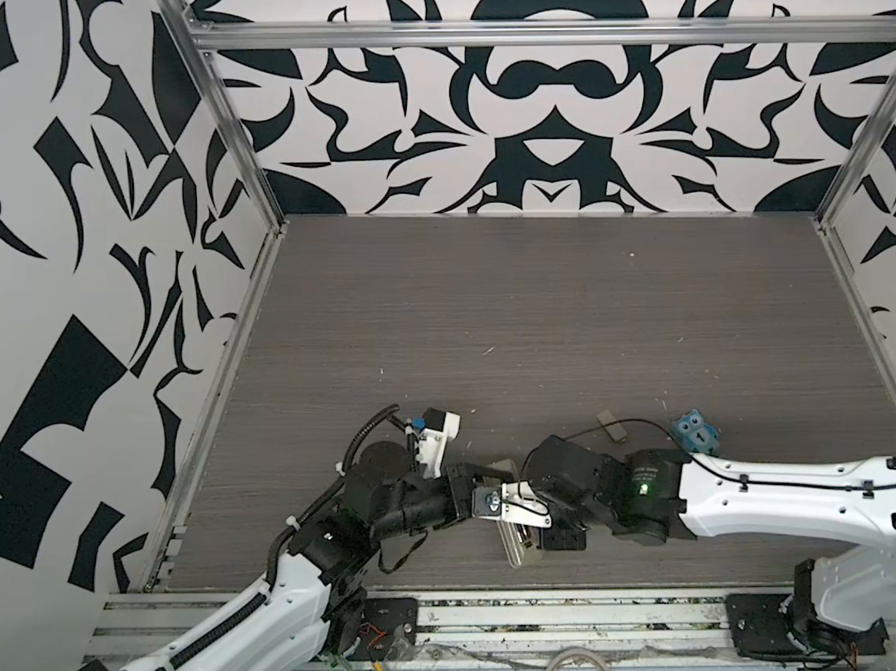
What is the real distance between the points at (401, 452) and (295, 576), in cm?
15.7
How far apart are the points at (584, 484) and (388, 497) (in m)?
0.23
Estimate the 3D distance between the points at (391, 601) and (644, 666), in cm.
33.4
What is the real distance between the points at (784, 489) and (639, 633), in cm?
40.2
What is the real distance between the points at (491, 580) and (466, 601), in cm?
4.1
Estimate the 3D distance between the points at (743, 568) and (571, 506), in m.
0.36
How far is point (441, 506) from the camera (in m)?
0.71
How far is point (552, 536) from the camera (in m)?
0.67
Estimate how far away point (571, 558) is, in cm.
81.2
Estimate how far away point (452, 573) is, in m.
0.80
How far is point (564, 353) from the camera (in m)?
1.02
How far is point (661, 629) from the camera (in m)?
0.76
